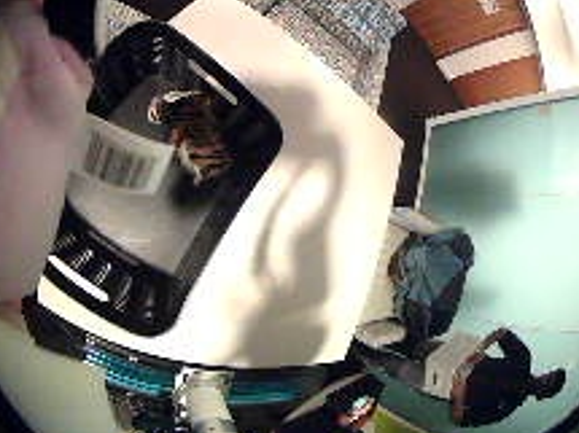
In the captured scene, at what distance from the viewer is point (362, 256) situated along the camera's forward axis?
587 mm

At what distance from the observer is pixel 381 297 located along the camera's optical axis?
45.37 inches

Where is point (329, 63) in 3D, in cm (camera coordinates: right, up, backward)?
(21.2, 83.2, -88.5)

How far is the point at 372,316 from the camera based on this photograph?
1126 mm

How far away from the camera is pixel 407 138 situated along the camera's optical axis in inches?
83.56

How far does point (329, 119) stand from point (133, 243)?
0.53 m

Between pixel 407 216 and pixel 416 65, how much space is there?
10.449 feet

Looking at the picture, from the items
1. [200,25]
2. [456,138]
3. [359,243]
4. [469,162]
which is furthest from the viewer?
[456,138]

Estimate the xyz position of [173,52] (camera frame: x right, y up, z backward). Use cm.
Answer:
(-18.8, 24.5, -22.1)

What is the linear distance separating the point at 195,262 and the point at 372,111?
661 millimetres

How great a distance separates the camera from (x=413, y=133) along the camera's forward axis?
2.19 metres

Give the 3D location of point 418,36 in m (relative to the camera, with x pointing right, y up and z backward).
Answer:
(2.608, 3.578, -2.511)

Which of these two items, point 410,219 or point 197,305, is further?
point 410,219

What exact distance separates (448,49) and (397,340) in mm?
4982

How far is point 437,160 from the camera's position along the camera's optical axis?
6.830 ft

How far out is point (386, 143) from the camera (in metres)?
0.62

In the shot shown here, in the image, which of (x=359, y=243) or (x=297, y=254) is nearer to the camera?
(x=297, y=254)

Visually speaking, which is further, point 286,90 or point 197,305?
point 286,90

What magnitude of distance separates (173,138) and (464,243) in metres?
1.67

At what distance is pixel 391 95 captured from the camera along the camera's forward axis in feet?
6.48

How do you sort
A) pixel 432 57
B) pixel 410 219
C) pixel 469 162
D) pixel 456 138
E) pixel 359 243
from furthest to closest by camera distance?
pixel 432 57 → pixel 456 138 → pixel 469 162 → pixel 410 219 → pixel 359 243

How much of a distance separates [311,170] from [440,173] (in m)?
2.38

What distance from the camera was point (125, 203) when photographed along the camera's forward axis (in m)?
0.29
